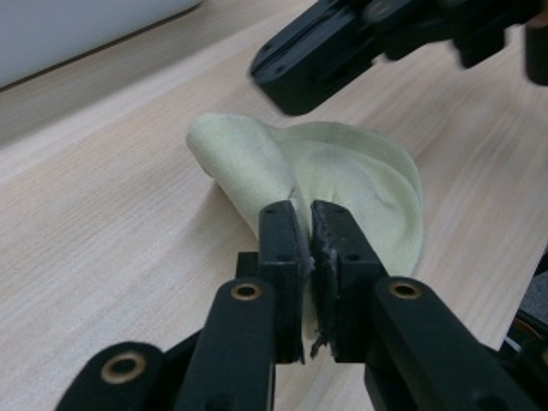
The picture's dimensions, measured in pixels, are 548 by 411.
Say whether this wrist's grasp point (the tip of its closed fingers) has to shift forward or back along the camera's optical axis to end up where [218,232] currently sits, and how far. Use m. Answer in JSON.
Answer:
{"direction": "forward", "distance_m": 0.042}

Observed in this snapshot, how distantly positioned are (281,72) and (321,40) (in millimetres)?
16

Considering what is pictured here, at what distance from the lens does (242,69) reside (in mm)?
212

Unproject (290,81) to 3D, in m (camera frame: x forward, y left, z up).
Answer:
(0.127, -0.006, 0.042)

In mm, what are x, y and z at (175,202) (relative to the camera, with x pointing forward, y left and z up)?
(160, 42, 1)

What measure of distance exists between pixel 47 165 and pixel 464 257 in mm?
190

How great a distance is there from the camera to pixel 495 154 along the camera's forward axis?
0.21m

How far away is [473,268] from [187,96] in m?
0.16

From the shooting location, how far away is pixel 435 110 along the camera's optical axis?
0.22 meters

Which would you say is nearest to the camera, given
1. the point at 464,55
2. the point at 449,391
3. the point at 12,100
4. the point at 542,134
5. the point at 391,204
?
the point at 449,391

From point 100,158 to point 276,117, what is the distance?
0.09 m

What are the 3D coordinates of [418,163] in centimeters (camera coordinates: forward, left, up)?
(19.7, -7.7, 2.2)

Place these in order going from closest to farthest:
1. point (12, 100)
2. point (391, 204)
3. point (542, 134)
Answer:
point (391, 204), point (12, 100), point (542, 134)

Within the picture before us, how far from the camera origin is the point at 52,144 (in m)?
0.16

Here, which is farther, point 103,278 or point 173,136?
point 173,136

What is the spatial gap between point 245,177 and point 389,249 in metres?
0.07

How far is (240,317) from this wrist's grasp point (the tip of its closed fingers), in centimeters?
5.5

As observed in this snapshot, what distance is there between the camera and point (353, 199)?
0.14m

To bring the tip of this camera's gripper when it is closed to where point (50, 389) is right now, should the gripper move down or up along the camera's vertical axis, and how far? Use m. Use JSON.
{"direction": "down", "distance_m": 0.051}

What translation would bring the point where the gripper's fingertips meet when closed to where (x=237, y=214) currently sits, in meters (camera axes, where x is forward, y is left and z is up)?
(0.048, 0.025, 0.003)

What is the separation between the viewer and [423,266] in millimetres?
164

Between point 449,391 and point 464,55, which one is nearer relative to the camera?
point 449,391

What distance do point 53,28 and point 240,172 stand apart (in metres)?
0.13

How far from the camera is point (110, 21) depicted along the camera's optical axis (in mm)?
186

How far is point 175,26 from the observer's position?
22.2 cm

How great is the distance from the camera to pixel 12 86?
0.580 feet
